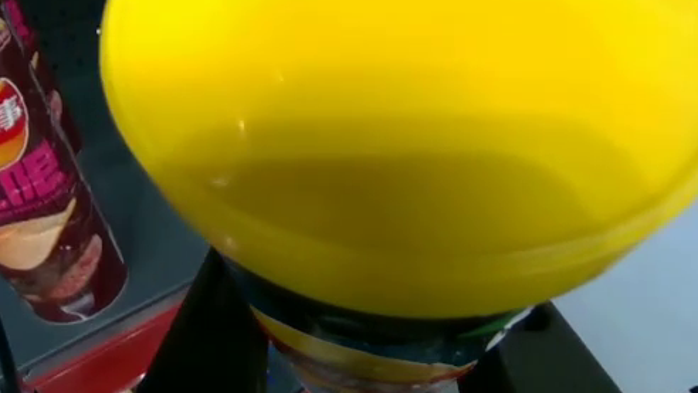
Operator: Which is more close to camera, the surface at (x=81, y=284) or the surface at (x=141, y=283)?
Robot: The surface at (x=81, y=284)
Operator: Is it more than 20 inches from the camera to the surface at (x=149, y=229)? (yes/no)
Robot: No
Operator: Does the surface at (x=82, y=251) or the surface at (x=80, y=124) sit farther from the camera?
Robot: The surface at (x=80, y=124)
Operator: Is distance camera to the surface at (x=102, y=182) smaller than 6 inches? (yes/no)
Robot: No
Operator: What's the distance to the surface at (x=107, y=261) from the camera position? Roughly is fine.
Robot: 10 inches
